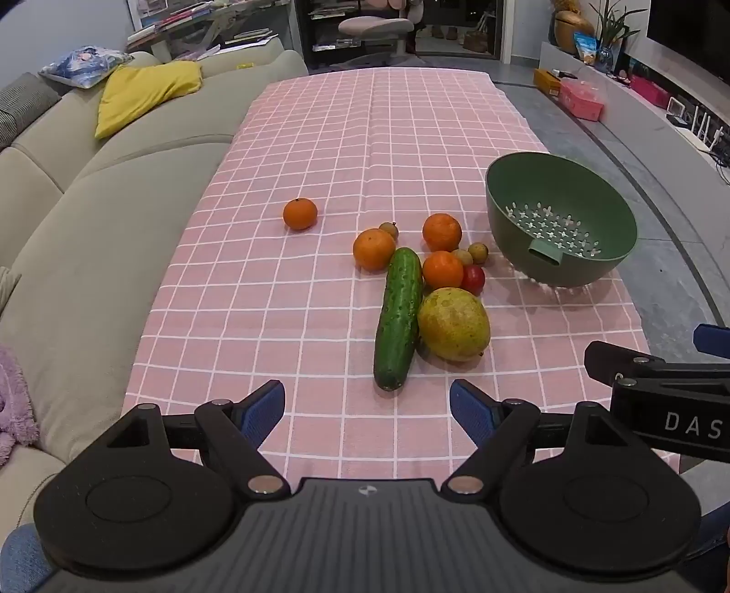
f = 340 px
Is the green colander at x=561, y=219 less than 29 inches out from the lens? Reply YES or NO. YES
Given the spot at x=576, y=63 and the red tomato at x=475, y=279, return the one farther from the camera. the spot at x=576, y=63
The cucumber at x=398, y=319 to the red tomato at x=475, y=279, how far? 4.0 inches
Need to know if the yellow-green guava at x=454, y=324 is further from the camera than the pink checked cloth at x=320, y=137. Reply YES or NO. NO
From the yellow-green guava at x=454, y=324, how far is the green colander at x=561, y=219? 11.1 inches
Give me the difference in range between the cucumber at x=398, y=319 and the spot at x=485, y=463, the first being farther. 9.3 inches
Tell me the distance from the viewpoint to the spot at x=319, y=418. 11.5 inches
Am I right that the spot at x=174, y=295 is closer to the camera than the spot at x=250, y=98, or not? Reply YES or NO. YES
